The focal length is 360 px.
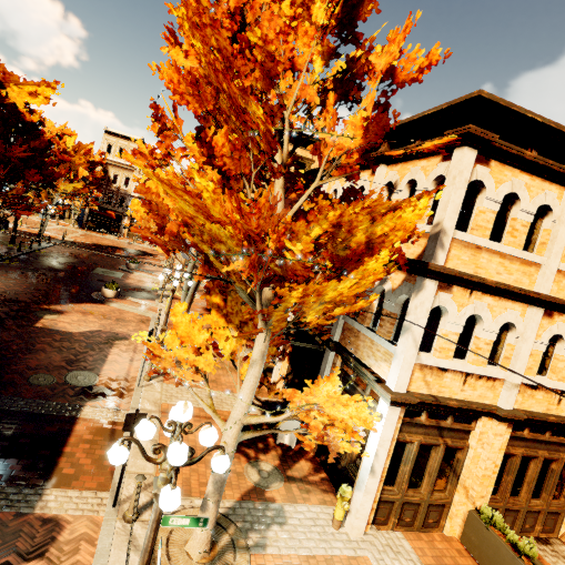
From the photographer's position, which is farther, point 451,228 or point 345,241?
point 451,228

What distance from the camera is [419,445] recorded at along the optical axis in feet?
28.9

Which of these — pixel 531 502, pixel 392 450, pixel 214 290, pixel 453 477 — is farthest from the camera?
pixel 531 502

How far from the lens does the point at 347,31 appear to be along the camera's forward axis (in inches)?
208

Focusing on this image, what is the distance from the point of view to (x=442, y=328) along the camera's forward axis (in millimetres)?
8276

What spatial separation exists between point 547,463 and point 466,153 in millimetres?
8684

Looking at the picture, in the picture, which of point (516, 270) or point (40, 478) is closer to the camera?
point (40, 478)

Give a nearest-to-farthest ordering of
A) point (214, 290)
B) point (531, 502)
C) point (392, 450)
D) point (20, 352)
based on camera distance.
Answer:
point (214, 290)
point (392, 450)
point (531, 502)
point (20, 352)

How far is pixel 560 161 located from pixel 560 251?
6.65 ft

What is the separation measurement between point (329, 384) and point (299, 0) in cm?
689

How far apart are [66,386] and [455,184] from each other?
469 inches

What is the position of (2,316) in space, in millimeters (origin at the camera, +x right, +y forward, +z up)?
(-11540, 14085, -1388)

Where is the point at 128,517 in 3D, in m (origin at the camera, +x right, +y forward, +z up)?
(-2.95, 6.95, -4.43)

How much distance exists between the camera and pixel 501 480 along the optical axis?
10.0 metres

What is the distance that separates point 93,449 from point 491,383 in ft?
31.5

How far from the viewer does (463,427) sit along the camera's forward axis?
909cm

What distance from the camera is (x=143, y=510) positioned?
7.33 m

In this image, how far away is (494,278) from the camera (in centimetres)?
833

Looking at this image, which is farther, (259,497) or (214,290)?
(259,497)

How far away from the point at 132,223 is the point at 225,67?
4988cm

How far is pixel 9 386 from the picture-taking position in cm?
994

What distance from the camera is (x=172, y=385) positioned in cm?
1247

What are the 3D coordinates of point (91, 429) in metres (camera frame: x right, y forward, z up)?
(-5.01, 9.31, -3.79)
